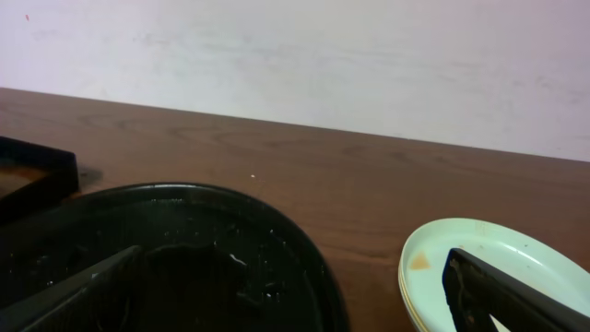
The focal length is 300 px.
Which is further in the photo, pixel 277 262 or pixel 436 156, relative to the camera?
pixel 436 156

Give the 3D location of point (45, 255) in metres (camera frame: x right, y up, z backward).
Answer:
(-0.243, -0.090, -0.292)

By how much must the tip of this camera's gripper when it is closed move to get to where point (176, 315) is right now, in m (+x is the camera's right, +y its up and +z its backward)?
(-0.097, -0.092, -0.154)

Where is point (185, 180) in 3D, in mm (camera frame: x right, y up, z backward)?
(-154, -22, -431)

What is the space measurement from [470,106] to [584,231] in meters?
0.267

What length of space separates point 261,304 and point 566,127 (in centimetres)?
65.0

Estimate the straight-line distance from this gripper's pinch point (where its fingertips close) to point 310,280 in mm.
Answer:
209

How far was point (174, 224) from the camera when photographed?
13.49 inches

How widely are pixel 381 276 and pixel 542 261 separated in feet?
0.579

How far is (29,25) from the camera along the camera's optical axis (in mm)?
602

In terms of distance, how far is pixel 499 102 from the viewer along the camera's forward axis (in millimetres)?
554

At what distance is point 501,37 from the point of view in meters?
0.503

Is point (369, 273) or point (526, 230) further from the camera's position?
point (526, 230)

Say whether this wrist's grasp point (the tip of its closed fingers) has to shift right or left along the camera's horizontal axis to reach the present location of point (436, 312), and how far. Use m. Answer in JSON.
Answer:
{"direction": "right", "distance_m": 0.131}

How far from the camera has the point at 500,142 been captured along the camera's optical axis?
591 millimetres

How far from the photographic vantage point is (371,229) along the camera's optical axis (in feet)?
1.210

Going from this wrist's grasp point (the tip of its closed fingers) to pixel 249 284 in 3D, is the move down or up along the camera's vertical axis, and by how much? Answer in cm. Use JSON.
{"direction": "down", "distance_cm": 7.8}

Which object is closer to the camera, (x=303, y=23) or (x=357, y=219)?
(x=357, y=219)

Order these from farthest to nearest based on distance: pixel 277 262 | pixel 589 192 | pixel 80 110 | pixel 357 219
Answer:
pixel 80 110 > pixel 589 192 > pixel 357 219 > pixel 277 262

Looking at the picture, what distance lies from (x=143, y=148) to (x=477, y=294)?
526 millimetres

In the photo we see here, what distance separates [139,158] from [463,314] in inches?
19.35

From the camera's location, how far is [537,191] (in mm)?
478

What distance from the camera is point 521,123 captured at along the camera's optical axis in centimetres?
56.6

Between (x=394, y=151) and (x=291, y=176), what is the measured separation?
22.6 centimetres

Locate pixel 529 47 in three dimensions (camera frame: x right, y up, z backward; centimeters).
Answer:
(40.5, 20.0, -50.5)

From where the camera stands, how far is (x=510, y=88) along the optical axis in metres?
0.540

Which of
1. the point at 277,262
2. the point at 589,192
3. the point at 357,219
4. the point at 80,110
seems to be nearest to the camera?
the point at 277,262
